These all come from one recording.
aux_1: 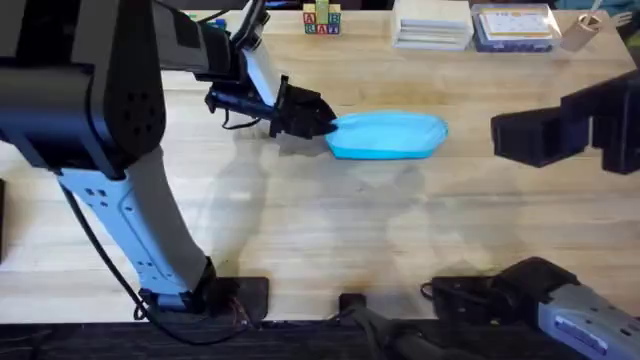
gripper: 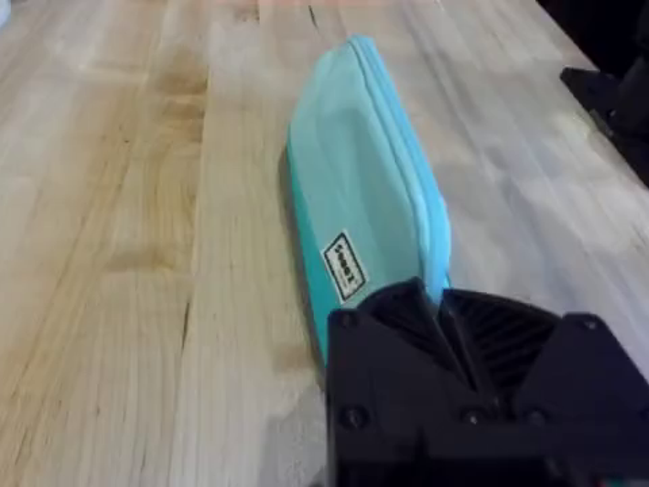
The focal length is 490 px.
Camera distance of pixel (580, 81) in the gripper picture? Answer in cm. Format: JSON {"estimate_cm": 53.9}
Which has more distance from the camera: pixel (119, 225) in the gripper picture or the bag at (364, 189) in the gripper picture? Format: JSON {"estimate": "pixel (119, 225) in the gripper picture"}
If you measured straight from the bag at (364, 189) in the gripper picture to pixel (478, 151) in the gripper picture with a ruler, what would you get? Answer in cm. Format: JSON {"estimate_cm": 22.7}
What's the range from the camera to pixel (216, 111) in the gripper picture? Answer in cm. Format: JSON {"estimate_cm": 38.5}
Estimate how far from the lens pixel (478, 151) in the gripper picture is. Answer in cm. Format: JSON {"estimate_cm": 41.9}
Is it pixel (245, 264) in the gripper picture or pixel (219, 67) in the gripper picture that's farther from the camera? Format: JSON {"estimate": "pixel (219, 67) in the gripper picture"}
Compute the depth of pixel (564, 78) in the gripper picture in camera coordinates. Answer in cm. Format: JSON {"estimate_cm": 55.0}
